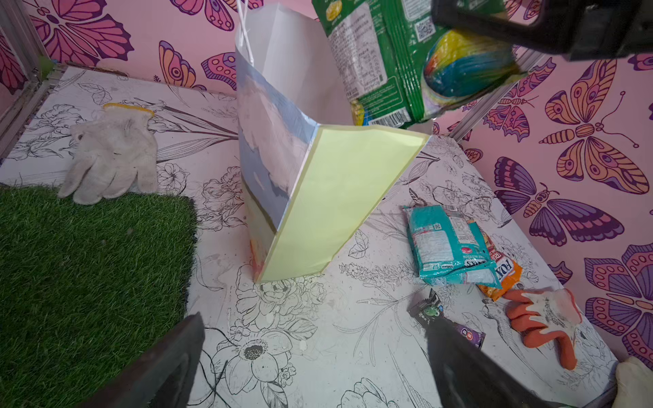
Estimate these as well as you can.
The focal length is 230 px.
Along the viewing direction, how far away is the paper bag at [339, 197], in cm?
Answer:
I'd estimate 22.9 centimetres.
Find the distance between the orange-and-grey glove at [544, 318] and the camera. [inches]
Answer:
18.4 inches or so.
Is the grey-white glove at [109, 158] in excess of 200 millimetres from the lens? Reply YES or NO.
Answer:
YES
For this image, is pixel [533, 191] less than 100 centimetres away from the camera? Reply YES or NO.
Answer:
YES
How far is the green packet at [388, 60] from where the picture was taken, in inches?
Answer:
Looks like 7.3 inches.
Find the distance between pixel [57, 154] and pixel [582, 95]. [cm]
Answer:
I'd say 115.2 centimetres.
